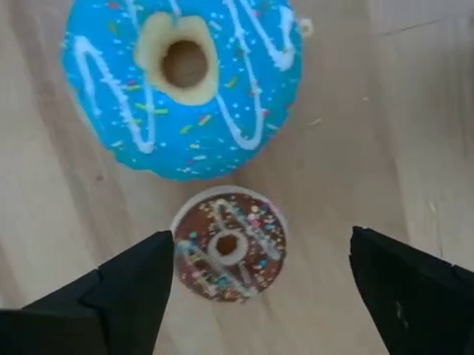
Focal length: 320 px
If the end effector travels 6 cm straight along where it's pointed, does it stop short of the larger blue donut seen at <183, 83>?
No
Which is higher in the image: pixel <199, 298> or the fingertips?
The fingertips are higher in the image.
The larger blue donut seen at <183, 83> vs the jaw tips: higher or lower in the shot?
The larger blue donut seen at <183, 83> is higher in the shot.
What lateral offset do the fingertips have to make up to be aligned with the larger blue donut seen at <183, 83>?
Something like 2.7 cm to the left.
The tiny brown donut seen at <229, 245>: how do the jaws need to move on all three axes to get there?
Looks like 1.0 cm to the left, 1.5 cm down and 1.9 cm forward.
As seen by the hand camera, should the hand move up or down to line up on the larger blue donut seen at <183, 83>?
Nudge it up.
